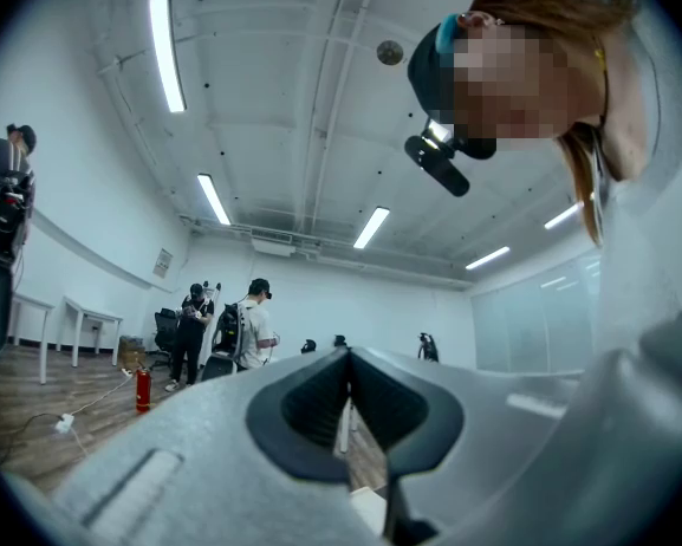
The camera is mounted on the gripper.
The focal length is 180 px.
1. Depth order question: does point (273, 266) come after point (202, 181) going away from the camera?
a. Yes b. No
a.
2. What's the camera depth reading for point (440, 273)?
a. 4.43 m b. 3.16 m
a.
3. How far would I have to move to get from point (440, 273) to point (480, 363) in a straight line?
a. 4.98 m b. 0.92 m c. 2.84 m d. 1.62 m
c.
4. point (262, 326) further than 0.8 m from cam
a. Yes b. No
a.
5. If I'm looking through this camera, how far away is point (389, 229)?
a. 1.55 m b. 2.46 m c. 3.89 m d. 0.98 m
c.
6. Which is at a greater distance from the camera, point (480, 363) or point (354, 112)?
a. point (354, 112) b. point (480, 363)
b.
